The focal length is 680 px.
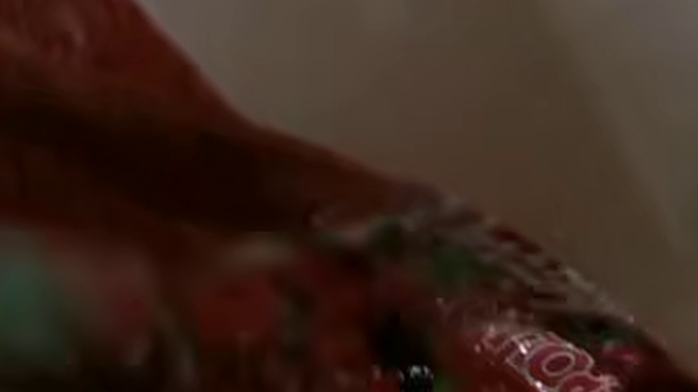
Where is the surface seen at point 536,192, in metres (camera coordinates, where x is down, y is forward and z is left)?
(0.000, 0.091, -0.026)

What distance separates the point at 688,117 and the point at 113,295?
0.074 m

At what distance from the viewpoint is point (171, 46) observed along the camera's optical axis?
0.092m

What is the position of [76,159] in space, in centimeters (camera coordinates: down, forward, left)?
(-0.5, 8.8, 3.4)

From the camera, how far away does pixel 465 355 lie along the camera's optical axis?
0.087m

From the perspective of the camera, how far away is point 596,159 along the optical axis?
87 mm

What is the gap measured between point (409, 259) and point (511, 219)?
16 millimetres

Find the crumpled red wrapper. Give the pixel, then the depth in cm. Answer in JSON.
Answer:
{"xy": [421, 351], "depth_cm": 8.8}

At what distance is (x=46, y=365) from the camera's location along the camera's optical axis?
3.18 inches

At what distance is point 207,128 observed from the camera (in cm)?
9.2

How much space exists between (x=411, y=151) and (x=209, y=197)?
0.090ft

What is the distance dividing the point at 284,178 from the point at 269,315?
1.8cm

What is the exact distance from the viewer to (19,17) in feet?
0.295

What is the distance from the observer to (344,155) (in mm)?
93

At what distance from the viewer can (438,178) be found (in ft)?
0.302
